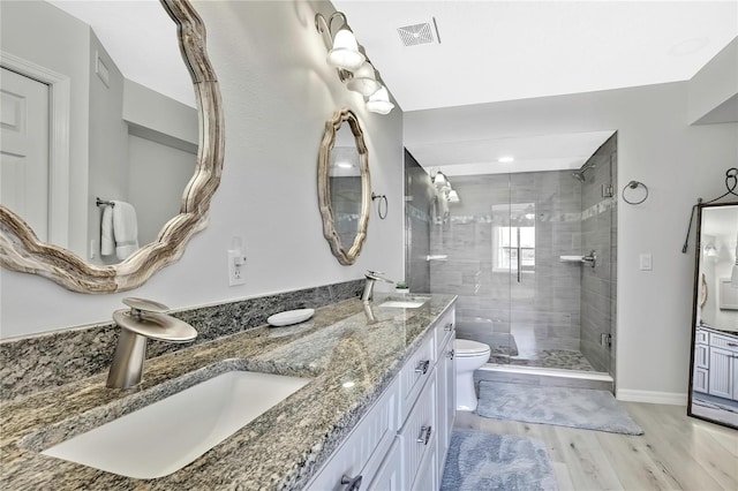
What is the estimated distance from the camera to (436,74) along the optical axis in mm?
2693

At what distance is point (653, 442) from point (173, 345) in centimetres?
263

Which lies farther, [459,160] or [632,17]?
[459,160]

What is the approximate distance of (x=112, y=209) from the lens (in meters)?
0.82

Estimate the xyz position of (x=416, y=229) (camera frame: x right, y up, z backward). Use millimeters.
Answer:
(486, 158, -3773)

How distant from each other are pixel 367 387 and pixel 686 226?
3.04 m

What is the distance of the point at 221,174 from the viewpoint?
1.17 meters

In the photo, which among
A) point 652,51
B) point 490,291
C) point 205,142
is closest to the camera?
point 205,142

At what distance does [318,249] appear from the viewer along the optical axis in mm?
1806

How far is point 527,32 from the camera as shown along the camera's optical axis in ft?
7.16

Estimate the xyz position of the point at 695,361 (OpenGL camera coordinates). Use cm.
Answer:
(223, -79, -254)

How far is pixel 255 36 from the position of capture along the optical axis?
4.43 ft

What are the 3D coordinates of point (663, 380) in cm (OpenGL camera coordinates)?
(216, -99, -272)

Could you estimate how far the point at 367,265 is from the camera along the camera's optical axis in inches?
96.0

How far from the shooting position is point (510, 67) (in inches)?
102

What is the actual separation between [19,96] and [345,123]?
1.62m

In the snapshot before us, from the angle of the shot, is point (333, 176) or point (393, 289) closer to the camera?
point (333, 176)

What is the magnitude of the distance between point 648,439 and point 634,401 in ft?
2.05

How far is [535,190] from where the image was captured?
400 centimetres

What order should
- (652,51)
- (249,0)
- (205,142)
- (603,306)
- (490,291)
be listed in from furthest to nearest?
(490,291) > (603,306) > (652,51) > (249,0) > (205,142)

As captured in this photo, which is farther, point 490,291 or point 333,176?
point 490,291

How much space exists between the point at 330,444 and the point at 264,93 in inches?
49.8

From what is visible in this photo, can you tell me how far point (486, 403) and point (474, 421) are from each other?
1.00ft
